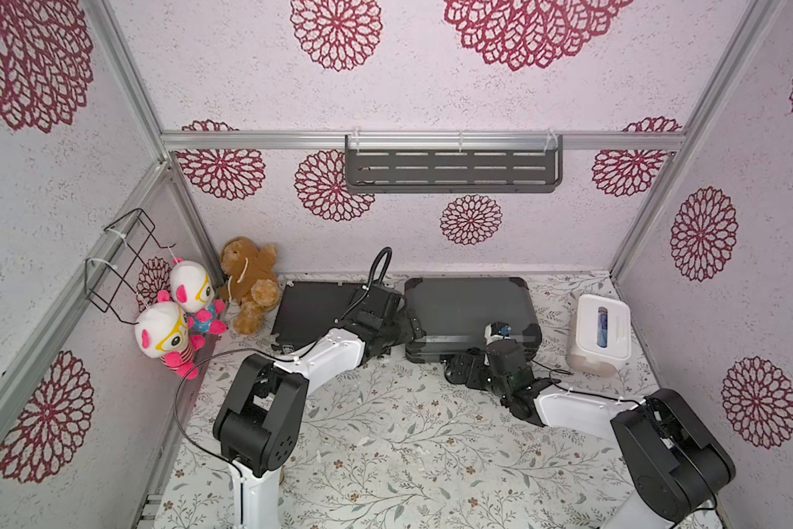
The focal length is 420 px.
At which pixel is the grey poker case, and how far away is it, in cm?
(455, 314), 100.8 cm
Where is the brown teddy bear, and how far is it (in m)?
(252, 288), 1.006 m
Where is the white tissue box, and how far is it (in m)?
(602, 341), 1.015 m
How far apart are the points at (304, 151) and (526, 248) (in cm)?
67.1
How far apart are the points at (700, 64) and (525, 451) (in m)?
0.874
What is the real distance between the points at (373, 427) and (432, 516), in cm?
22.2
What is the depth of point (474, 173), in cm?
95.6
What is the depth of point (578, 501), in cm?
83.8
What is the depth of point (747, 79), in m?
0.811
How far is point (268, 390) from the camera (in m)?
0.570
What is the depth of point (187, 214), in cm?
106.8
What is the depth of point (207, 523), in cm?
81.4
